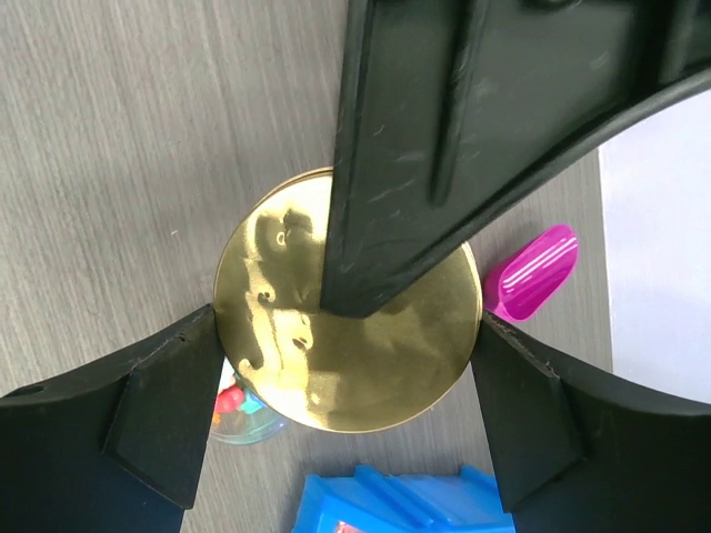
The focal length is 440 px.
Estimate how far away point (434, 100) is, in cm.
8.7
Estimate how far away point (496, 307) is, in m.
0.414
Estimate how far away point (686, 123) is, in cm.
47.0
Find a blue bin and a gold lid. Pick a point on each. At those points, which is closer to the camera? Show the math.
Blue bin: at (371, 502), depth ~ 32.7 cm
Gold lid: at (331, 372), depth ~ 13.3 cm
Depths: 13.3 < 32.7
Closer: gold lid
